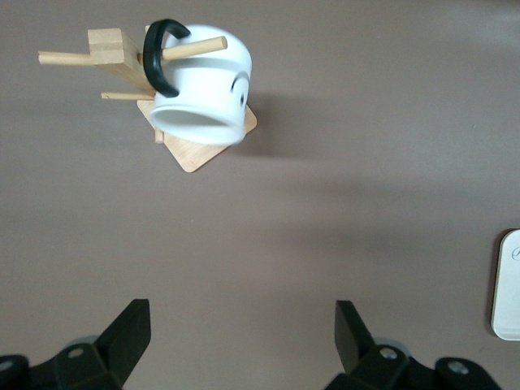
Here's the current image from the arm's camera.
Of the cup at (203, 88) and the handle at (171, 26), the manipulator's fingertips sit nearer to the cup.
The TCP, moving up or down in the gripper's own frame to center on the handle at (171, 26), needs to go 19.5 cm up.
